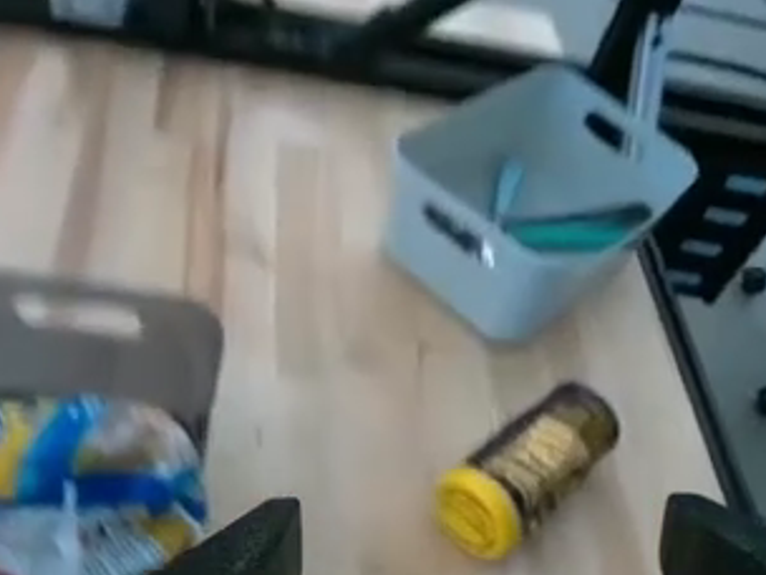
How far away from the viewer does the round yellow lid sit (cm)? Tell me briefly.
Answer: 40.7 cm, roughly.
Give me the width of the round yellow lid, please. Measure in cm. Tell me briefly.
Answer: It measures about 5.0 cm.
